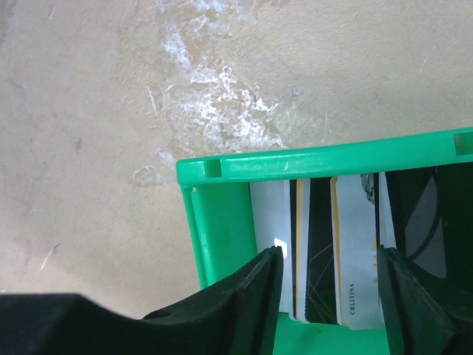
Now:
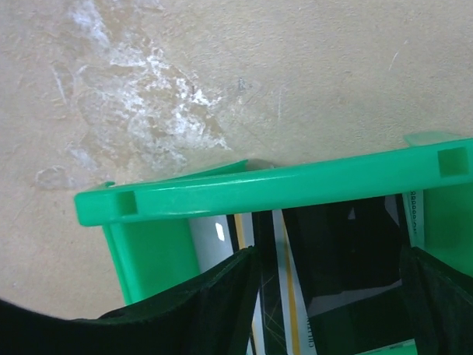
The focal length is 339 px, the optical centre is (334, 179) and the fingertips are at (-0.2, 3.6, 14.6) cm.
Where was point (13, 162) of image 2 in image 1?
[117, 164]
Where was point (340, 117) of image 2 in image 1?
[378, 115]
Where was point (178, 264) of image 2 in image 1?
[238, 233]
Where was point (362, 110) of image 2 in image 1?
[398, 108]
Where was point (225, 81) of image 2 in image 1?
[281, 90]
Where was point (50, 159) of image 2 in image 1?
[144, 160]
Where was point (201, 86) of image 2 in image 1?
[262, 95]
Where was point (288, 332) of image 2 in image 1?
[335, 300]
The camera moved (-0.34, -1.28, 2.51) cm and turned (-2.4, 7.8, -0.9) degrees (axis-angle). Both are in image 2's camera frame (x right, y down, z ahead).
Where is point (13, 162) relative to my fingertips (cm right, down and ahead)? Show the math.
Match in image 1: (117, 164)
Lens distortion: small
Corrected for the turn = (117, 164) rotated by (2.4, -7.8, 0.9) degrees = (45, 143)
Disparity in x = 45 - 13 = 32 px
Pixels from centre = 45 - 334 = -289 px
Depth = (focal length * move right - pixels from centre * move ahead) / disparity = (339 * (-0.34) - (-289) * 2.51) / 32 = (-115.26 - (-725.39)) / 32 = 610.13 / 32 = 19.1 cm
Right of the camera ≈ -18.4 cm
Down from the camera ≈ -1.0 cm
From the fingertips = (right, down, depth) - fingertips = (-18.4, -1.0, 19.1) - (-0.2, 3.6, 14.6) = (-18.2, -4.6, 4.5) cm
Is that point where the fingertips would close? no
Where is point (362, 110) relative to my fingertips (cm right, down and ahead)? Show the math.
Match in image 1: (398, 108)
Lens distortion: small
Corrected for the turn = (398, 108) rotated by (2.4, -7.8, 0.9) degrees = (353, 95)
Disparity in y = 95 - 110 = -15 px
Pixels from centre = 95 - 179 = -84 px
Depth = (focal length * move down - pixels from centre * move ahead) / disparity = (339 * (-1.28) - (-84) * 2.51) / (-15) = (-433.92 - (-210.84)) / (-15) = -223.08 / (-15) = 14.9 cm
Right of the camera = (x - centre x) * depth / focal length = (362 - 334) * 14.9 / 339 = 1.2 cm
Down from the camera = (y - centre y) * depth / focal length = (110 - 179) * 14.9 / 339 = -3.0 cm
From the fingertips = (right, down, depth) - fingertips = (1.2, -3.0, 14.9) - (-0.2, 3.6, 14.6) = (1.4, -6.6, 0.3) cm
Is that point where the fingertips would close? no
